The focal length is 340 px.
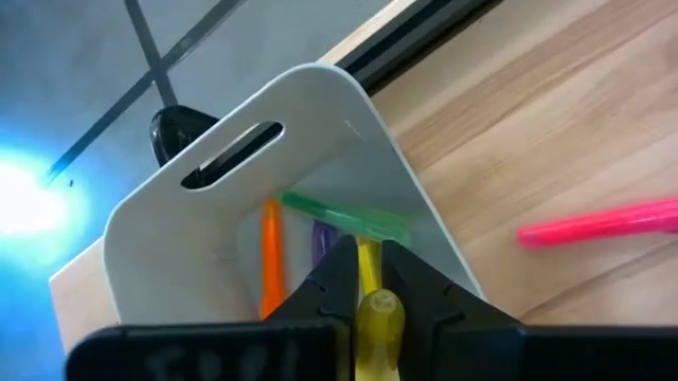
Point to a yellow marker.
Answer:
(370, 277)

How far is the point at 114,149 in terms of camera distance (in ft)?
4.983

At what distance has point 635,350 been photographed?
0.120 ft

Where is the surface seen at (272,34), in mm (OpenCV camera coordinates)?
(-247, -569, 1219)

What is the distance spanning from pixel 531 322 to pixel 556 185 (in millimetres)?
63

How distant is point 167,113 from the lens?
0.203 m

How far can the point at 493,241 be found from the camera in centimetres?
16.3

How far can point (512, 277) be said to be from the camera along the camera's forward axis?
0.519 feet

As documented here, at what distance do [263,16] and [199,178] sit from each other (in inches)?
50.23

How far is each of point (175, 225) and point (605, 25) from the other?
0.731ft

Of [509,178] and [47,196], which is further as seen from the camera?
[47,196]

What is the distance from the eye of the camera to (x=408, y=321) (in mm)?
75

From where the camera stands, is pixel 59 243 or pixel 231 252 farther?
pixel 59 243

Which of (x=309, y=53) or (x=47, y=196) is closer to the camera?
(x=309, y=53)

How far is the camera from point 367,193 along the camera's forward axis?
18.6 centimetres

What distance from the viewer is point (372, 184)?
0.185 metres

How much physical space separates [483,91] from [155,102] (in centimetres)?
156.6

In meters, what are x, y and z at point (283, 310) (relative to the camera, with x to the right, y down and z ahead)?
(-0.011, 0.021, 0.063)
